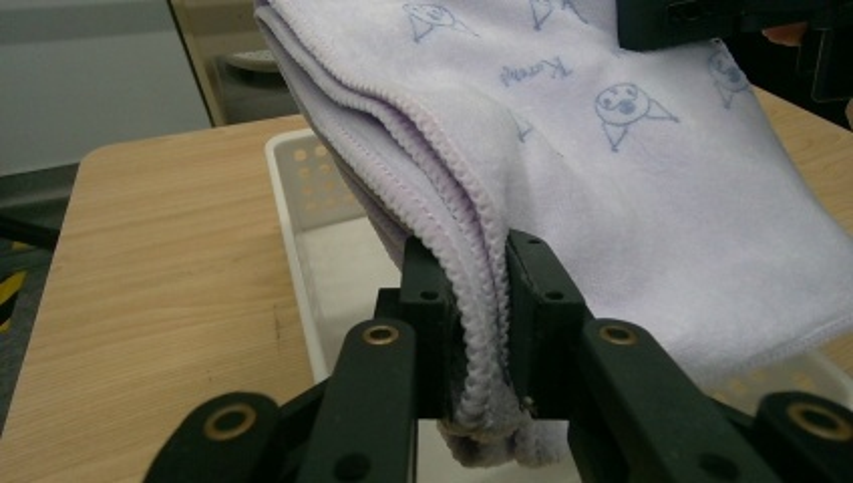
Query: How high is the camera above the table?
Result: ~247 millimeters
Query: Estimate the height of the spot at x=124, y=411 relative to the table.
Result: ~0 millimeters
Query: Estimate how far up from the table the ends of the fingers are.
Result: ~162 millimeters
